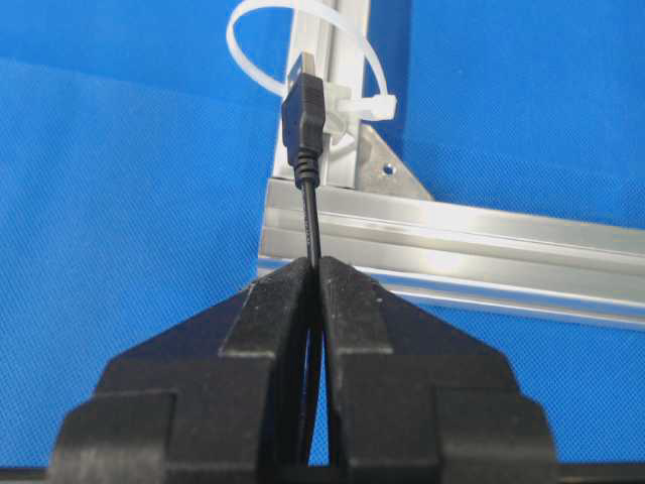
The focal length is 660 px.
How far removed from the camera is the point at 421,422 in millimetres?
78

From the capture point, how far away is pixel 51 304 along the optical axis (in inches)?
9.05

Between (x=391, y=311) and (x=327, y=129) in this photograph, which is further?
(x=327, y=129)

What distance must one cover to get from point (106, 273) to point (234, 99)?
9.0 centimetres

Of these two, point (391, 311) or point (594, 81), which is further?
point (594, 81)

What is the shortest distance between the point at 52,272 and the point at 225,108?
9.4 centimetres

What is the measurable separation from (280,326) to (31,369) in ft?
0.510

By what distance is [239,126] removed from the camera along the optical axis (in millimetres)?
267

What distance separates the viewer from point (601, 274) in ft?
0.769

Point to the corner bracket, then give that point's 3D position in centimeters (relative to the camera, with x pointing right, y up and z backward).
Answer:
[388,176], at (2.5, 2.7, -23.9)

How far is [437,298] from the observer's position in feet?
0.769

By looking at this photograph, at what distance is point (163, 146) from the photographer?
0.259 metres

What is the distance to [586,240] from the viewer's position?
23.7 centimetres

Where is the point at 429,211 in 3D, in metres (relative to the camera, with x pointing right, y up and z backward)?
(0.039, 0.014, -0.232)

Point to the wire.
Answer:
[309, 216]

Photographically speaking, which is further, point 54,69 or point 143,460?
point 54,69

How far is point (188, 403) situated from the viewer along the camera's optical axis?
0.079 m

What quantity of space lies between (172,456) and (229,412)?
10mm

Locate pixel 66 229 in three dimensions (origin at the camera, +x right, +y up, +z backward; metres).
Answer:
(-0.093, 0.008, -0.241)
